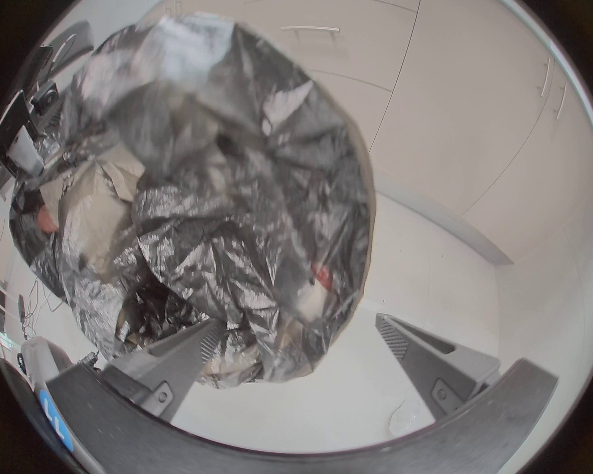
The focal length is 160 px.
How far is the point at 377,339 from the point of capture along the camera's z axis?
0.30m
